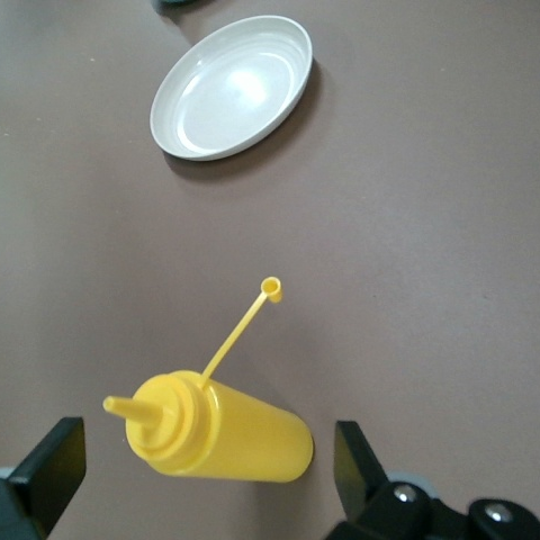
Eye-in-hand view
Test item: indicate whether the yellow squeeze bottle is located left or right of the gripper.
Hmm, left.
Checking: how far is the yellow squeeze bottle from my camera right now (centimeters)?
Approximately 18.4 cm.
